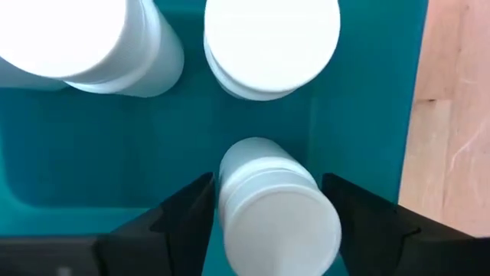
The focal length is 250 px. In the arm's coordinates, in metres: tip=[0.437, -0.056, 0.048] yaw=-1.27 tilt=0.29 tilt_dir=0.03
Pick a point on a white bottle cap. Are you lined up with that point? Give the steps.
White bottle cap: pixel (272, 37)
Spot straight below the gripper: (269, 183)
Gap right in the image ~ -0.007 m
Gap up in the image ~ 0.048 m
Image right, in the arm's axes = (cos(yaw), sin(yaw)) = (cos(-1.27), sin(-1.27)) = (0.296, -0.955)
Image up, in the arm's axes = (-sin(yaw), cos(yaw)) = (0.955, 0.296)
Move = gap right * image right + gap up * image up = -0.007 * (0.296, -0.955) + 0.048 * (0.955, 0.296) = (0.044, 0.021) m
Goal = tip + move = (0.437, -0.056) + (0.044, 0.021) = (0.481, -0.035) m
Length of the move = sqrt(0.044**2 + 0.021**2) = 0.049 m
Lined up (within 0.02 m)? 0.049 >= 0.02, so no
